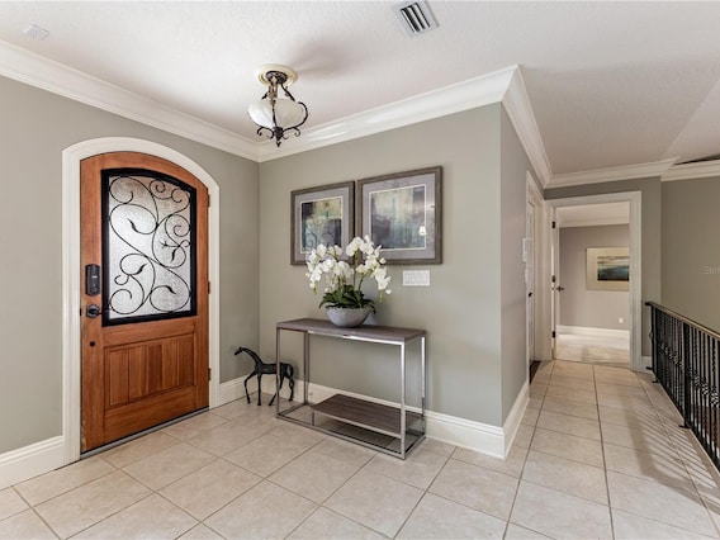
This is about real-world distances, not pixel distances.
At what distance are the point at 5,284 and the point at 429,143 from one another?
2.88 meters

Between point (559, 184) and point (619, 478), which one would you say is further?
point (559, 184)

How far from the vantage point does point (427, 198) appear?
269 cm

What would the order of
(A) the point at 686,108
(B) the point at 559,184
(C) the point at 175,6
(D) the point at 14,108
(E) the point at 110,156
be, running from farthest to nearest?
(B) the point at 559,184 → (A) the point at 686,108 → (E) the point at 110,156 → (D) the point at 14,108 → (C) the point at 175,6

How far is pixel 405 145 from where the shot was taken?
281 centimetres

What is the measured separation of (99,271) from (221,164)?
1437mm

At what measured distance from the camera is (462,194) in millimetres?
2583

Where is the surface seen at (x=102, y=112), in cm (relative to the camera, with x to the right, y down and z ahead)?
(-182, -111, 242)

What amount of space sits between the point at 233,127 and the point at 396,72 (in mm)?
1598

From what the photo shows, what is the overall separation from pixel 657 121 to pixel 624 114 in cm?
40

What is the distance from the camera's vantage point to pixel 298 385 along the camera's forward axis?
340 cm

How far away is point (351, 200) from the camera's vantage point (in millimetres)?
3037

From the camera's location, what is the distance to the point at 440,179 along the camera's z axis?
2.63 m

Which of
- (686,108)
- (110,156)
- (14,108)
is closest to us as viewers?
(14,108)

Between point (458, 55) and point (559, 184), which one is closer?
point (458, 55)

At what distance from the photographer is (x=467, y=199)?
2.56 meters

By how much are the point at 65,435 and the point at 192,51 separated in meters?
2.53

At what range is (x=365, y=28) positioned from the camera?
1884mm

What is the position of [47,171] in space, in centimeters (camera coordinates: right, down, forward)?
(-198, -62, 215)

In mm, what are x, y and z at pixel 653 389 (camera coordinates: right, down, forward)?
(3061, 1254, 3874)

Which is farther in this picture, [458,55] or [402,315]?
[402,315]

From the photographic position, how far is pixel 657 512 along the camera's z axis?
1.88 meters

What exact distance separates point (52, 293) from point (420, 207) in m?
2.56
